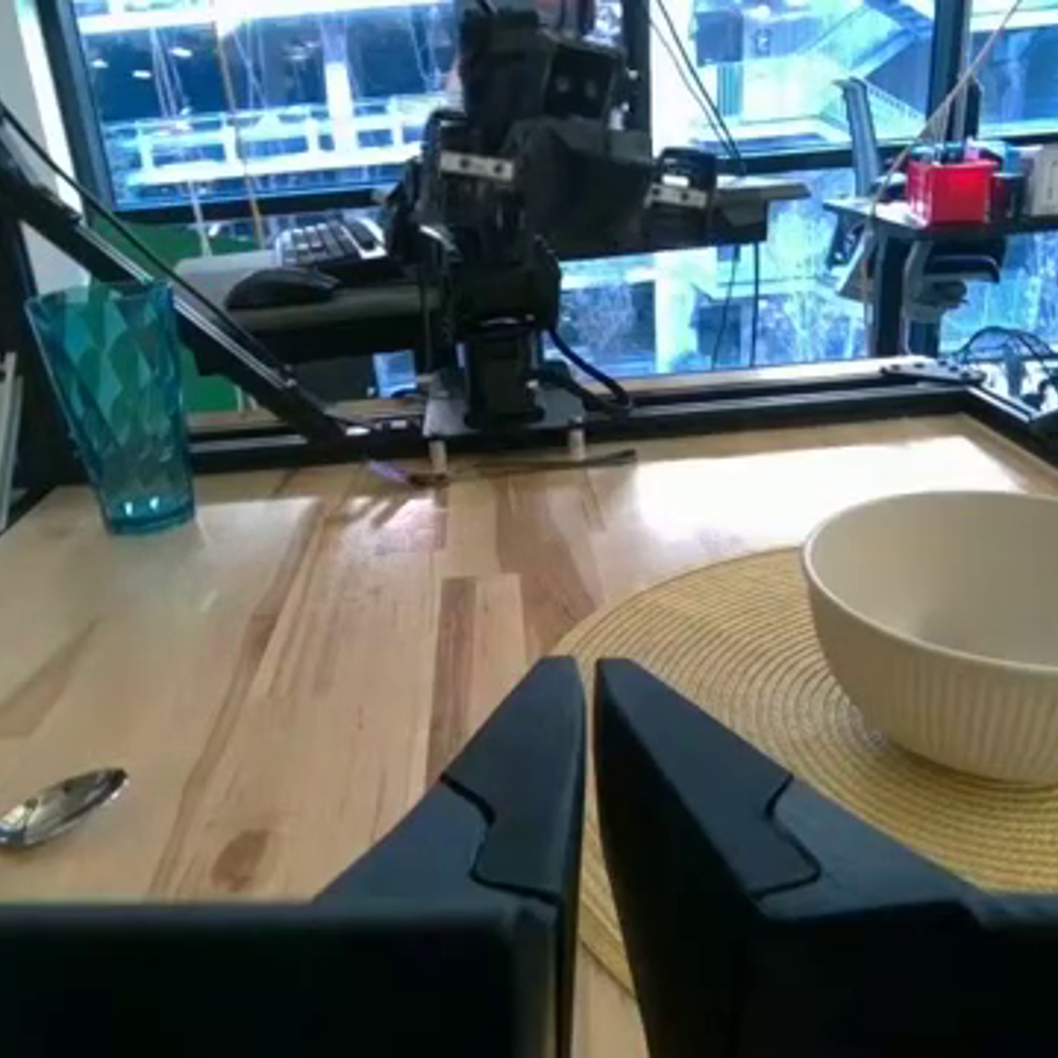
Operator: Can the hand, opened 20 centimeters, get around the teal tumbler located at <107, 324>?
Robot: yes
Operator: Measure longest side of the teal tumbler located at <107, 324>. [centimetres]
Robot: approx. 16.4 centimeters
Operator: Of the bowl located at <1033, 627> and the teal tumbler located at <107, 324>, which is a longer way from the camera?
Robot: the teal tumbler
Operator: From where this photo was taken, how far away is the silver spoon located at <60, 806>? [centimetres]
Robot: approx. 37.6 centimeters
